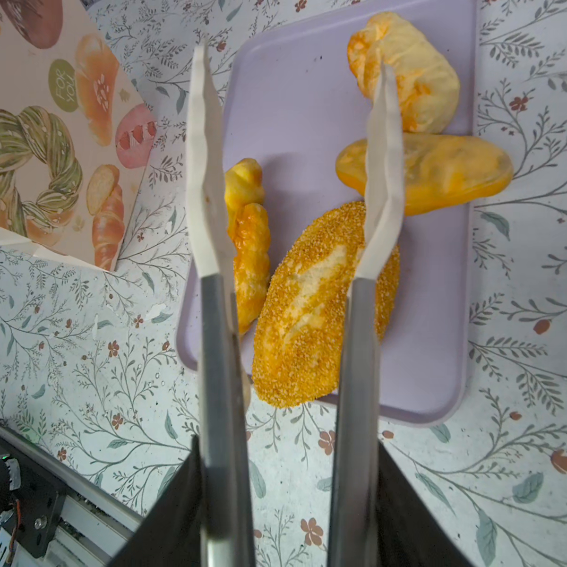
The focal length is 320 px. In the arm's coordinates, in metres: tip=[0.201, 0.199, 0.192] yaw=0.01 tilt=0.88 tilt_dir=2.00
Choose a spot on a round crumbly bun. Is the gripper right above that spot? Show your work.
Round crumbly bun: at (301, 320)
Going straight down, the gripper lands at: (286, 456)
Offset right in the picture ≈ -0.040 m (measured parallel to the ground, though from here the point appears right of the landing spot)
Offset up in the picture ≈ 0.058 m
Picture right, in the arm's axes = (cos(yaw), sin(yaw)) = (cos(0.01), sin(0.01)) = (1.000, 0.010)
Picture up, in the arm's axes = (-sin(yaw), cos(yaw)) = (-0.010, 1.000)
Move = offset right · picture right + offset up · picture up = -0.040 · (1.000, 0.010) + 0.058 · (-0.010, 1.000) = (-0.041, 0.058) m
Goal = tip + move = (0.201, 0.199) + (-0.041, 0.058) = (0.160, 0.257) m
Distance to move = √((-0.041)² + 0.058²) = 0.071 m
Lined up (within 0.02 m)? 0.071 ≥ 0.02, so no
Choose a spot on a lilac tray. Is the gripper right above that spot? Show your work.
Lilac tray: at (295, 105)
Going straight down, the gripper lands at: (286, 456)
Offset right in the picture ≈ -0.069 m (measured parallel to the ground, though from here the point appears right of the landing spot)
Offset up in the picture ≈ 0.297 m
Picture right, in the arm's axes = (cos(yaw), sin(yaw)) = (cos(0.01), sin(0.01)) = (1.000, 0.010)
Picture up, in the arm's axes = (-sin(yaw), cos(yaw)) = (-0.010, 1.000)
Move = offset right · picture right + offset up · picture up = -0.069 · (1.000, 0.010) + 0.297 · (-0.010, 1.000) = (-0.072, 0.296) m
Goal = tip + move = (0.201, 0.199) + (-0.072, 0.296) = (0.129, 0.495) m
Distance to move = √((-0.072)² + 0.296²) = 0.305 m
Lined up (within 0.02 m)? 0.305 ≥ 0.02, so no
